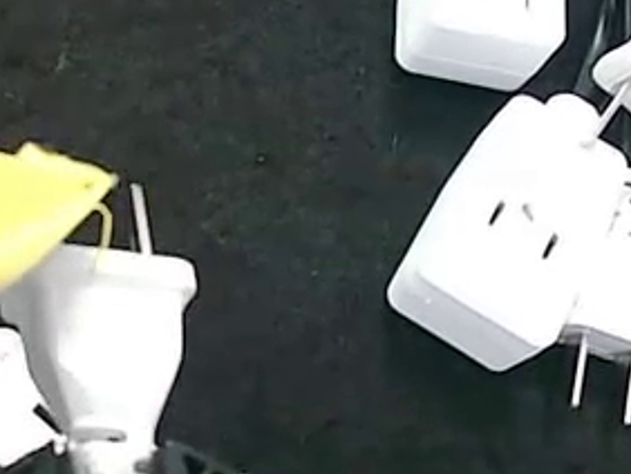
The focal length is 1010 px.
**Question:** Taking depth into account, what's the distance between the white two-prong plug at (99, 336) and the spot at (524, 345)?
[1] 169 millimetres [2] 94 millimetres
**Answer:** 2

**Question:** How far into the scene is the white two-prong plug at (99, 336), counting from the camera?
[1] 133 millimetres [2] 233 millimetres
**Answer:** 1

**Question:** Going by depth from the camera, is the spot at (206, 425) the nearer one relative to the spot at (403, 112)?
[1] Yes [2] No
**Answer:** 1

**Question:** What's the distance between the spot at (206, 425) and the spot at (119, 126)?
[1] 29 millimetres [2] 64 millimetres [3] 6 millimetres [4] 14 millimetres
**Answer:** 2

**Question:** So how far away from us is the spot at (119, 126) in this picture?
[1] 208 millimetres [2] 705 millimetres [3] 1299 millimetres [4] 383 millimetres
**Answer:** 1

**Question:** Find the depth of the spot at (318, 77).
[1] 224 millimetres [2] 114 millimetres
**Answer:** 1

